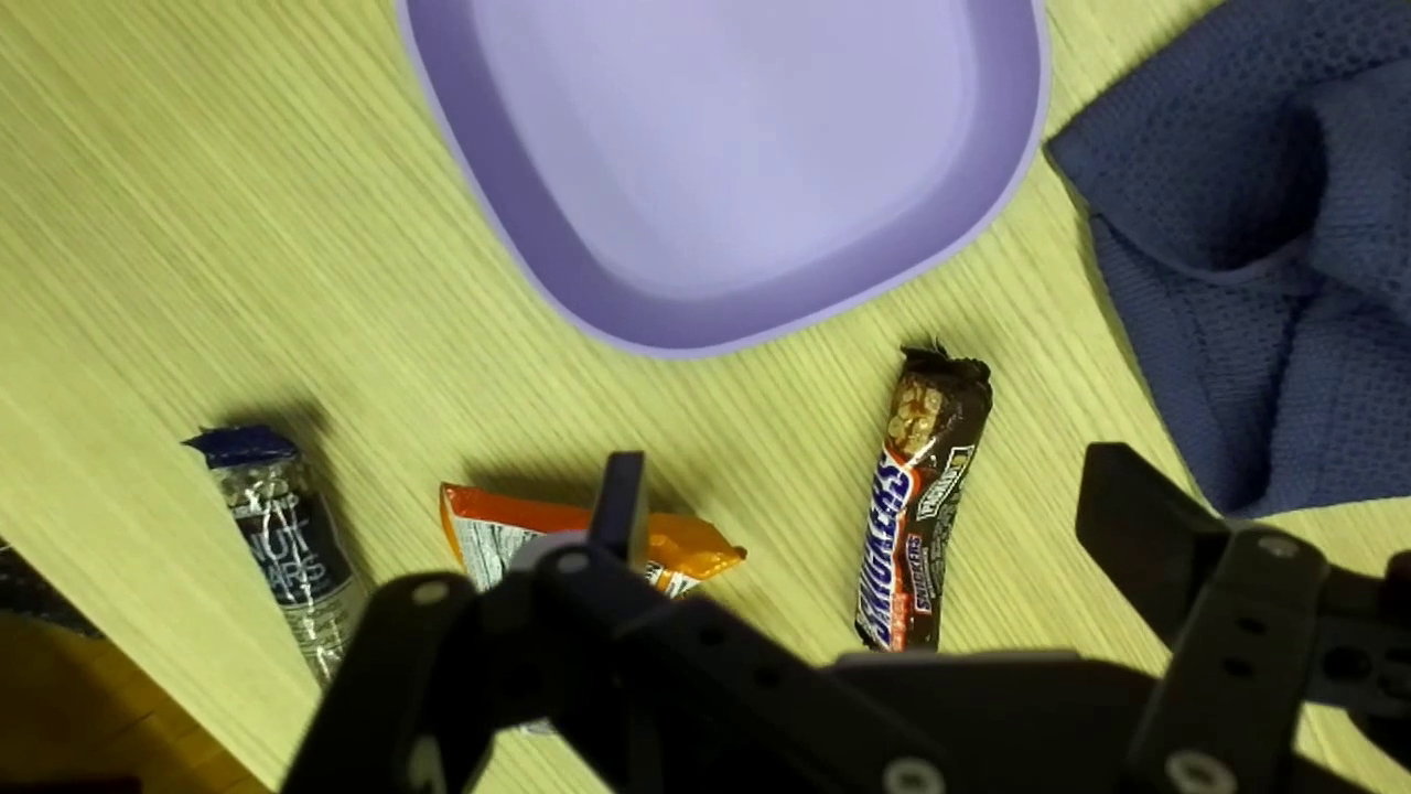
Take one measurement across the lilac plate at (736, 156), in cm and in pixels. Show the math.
True size ≈ 18.2 cm
Edges: (469, 178), (1020, 178)
Size in pixels = 1020 − 469 = 551 px
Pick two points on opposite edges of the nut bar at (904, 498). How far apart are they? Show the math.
True size ≈ 3.0 cm
Edges: (872, 491), (956, 510)
Size in pixels = √((956 − 872)² + (510 − 491)²) = 86 px
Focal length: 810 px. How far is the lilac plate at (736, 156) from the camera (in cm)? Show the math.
Depth = focal length × true size / size in pixels = 810 × 18.2 / 551 = 26.8 cm
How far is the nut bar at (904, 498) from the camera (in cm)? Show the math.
Depth = focal length × true size / size in pixels = 810 × 3.0 / 86 = 28.3 cm
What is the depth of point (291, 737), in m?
0.376
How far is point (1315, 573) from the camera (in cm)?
11.2
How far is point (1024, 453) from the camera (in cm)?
31.4
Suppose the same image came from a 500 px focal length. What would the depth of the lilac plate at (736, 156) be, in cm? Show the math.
Depth = focal length × true size / size in pixels = 500 × 18.2 / 551 = 16.5 cm
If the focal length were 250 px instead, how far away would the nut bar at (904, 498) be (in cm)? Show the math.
Depth = focal length × true size / size in pixels = 250 × 3.0 / 86 = 8.7 cm
